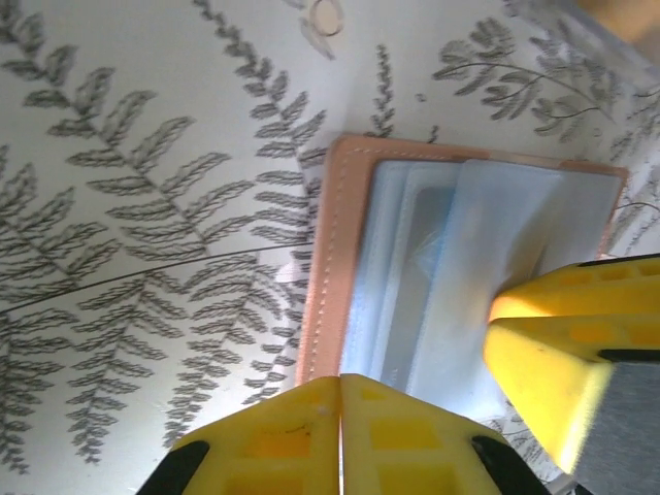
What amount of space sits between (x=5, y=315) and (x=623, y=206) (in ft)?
0.808

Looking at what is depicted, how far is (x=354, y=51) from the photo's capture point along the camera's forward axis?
0.298ft

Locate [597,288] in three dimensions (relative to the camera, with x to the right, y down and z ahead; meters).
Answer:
(0.086, 0.013, 0.129)

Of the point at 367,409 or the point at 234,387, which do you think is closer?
the point at 367,409

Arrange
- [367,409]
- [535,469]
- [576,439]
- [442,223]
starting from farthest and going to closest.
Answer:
[535,469] > [442,223] > [576,439] > [367,409]

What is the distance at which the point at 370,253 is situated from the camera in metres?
0.111

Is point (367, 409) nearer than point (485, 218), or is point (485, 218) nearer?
point (367, 409)

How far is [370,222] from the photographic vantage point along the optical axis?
107 mm

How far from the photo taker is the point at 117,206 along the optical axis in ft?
0.244

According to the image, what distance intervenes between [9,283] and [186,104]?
0.044m

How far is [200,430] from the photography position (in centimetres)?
6.8

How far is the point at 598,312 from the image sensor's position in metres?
0.127

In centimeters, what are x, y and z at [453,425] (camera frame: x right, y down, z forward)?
(2.0, 3.0, 6.7)

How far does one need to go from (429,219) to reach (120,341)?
8.6 centimetres

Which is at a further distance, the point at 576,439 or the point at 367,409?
the point at 576,439

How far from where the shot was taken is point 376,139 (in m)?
0.101

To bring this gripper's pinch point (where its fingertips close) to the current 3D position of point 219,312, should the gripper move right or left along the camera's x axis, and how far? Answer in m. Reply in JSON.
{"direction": "left", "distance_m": 0.028}

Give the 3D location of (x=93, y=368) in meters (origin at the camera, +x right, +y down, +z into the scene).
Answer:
(-0.049, 0.025, 0.082)

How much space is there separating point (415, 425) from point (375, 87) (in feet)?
0.247

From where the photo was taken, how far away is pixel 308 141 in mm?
92

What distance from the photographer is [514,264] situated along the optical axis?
153mm

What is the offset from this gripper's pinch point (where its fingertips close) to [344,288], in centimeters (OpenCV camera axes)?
(0.1, -2.3, 1.7)

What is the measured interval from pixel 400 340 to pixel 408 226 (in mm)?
40

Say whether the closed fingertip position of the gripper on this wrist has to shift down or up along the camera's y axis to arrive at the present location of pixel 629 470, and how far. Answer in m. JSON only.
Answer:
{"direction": "down", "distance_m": 0.019}

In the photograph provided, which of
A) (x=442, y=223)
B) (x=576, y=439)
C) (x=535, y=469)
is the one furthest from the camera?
(x=535, y=469)

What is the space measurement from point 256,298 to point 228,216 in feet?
0.073

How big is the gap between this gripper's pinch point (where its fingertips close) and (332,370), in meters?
0.025
